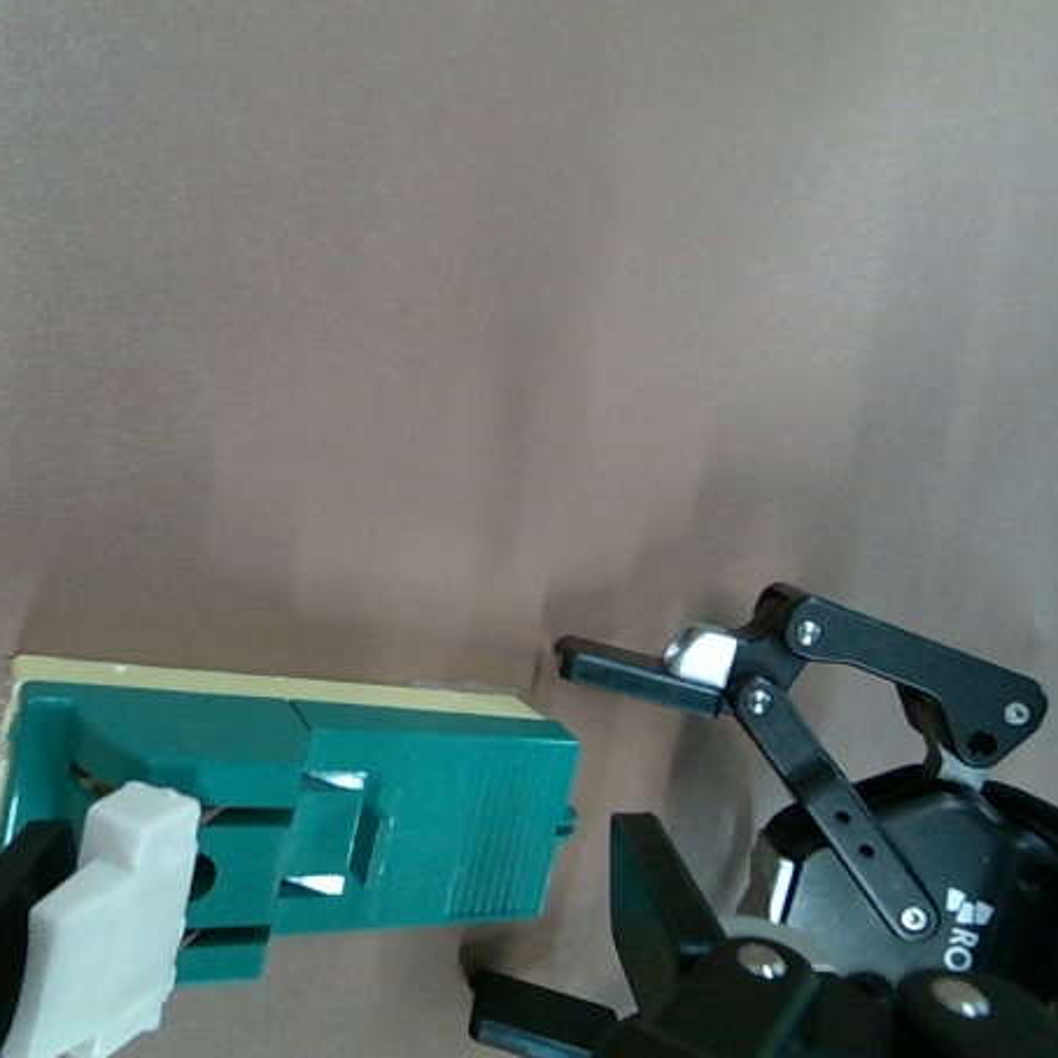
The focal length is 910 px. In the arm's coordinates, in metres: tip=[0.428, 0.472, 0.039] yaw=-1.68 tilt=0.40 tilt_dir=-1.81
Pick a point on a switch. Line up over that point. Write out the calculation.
Switch: at (329, 814)
Where the gripper would land: (329, 806)
Error right in the image ≈ 0.000 m
Error up in the image ≈ -0.002 m
Image right, in the arm's axes = (cos(yaw), sin(yaw)) = (cos(-1.68), sin(-1.68)) = (-0.109, -0.994)
Image up, in the arm's axes = (-sin(yaw), cos(yaw)) = (0.994, -0.109)
Move = error right × image right + error up × image up = 0.000 × (-0.109, -0.994) + (-0.002) × (0.994, -0.109) = (-0.002, 0.000) m
Target = tip + move = (0.428, 0.472) + (-0.002, 0.000) = (0.426, 0.472) m
Distance to move = √((-0.002)² + 0.000²) = 0.002 m
Lined up before the move (within 0.02 m)? 0.002 < 0.02, so yes
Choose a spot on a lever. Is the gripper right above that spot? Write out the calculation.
Lever: at (113, 919)
Where the gripper would land: (329, 806)
Error right in the image ≈ -0.042 m
Error up in the image ≈ 0.007 m (measured parallel to the ground, though from here the point appears below the landing spot)
Image right, in the arm's axes = (cos(yaw), sin(yaw)) = (cos(-1.68), sin(-1.68)) = (-0.109, -0.994)
Image up, in the arm's axes = (-sin(yaw), cos(yaw)) = (0.994, -0.109)
Move = error right × image right + error up × image up = -0.042 × (-0.109, -0.994) + 0.007 × (0.994, -0.109) = (0.012, 0.041) m
Target = tip + move = (0.428, 0.472) + (0.012, 0.041) = (0.440, 0.513) m
Distance to move = √(0.012² + 0.041²) = 0.043 m
Lined up (within 0.02 m)? 0.043 ≥ 0.02, so no
